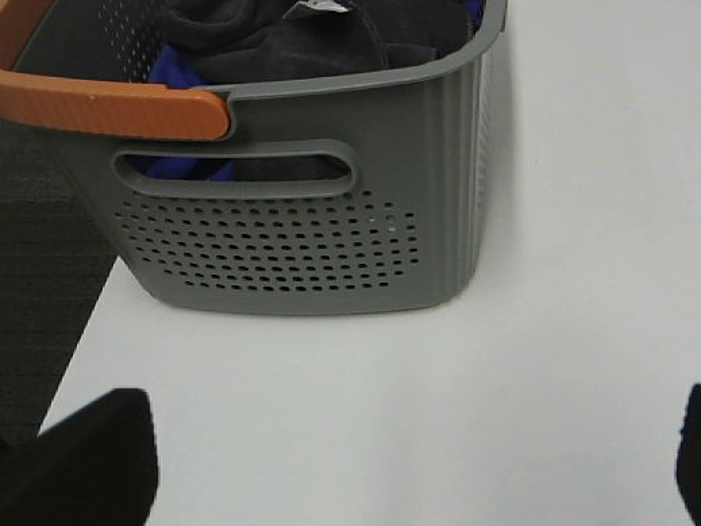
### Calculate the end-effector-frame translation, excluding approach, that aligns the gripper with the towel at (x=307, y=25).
left by 0.068 m and up by 0.060 m

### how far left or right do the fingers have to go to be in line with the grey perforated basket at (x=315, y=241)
left by 0.054 m

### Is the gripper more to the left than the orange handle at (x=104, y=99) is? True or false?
false

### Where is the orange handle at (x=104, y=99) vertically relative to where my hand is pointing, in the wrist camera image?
up by 0.034 m

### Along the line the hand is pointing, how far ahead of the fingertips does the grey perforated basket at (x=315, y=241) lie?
around 0.250 m

